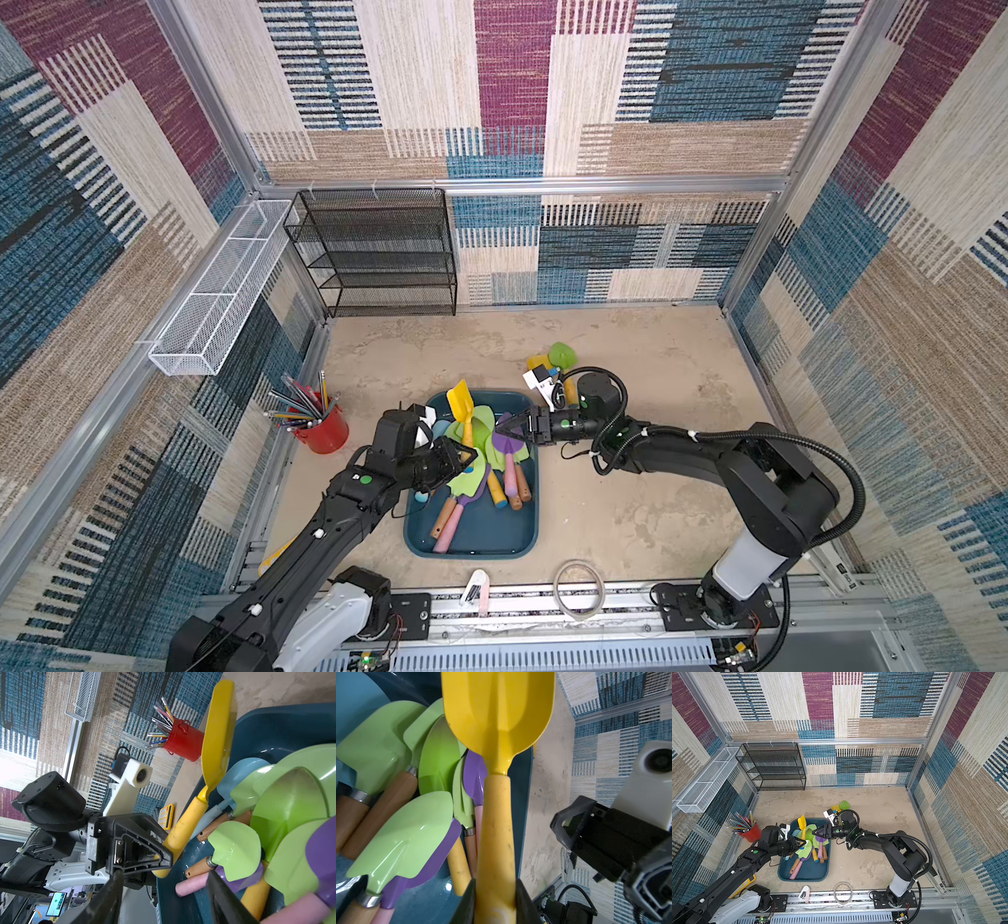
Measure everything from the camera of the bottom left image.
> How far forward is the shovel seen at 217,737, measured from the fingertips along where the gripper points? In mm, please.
Close to 76 mm.
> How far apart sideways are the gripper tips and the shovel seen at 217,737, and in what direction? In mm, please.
46 mm right.
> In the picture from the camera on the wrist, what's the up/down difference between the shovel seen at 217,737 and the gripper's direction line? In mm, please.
Around 76 mm up, I think.
